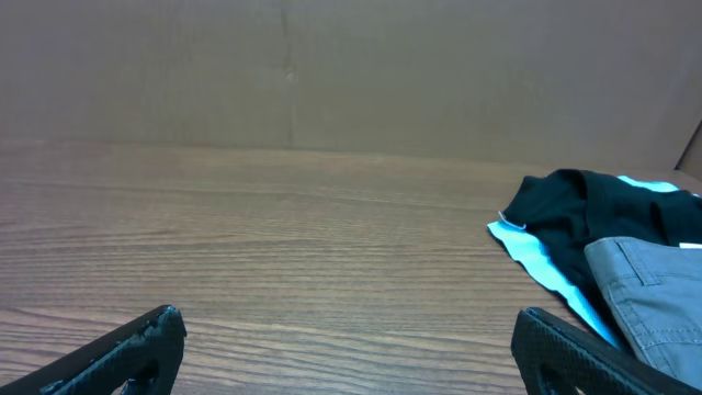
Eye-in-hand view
The forward offset of the black garment at (578,206) from the gripper's fingertips along the gripper's pointing direction is 0.276 metres.
The light-blue garment at (524,247) is located 0.358 metres from the end effector's fingertips.
For alignment with the black garment at (578,206), the direction of travel is right.
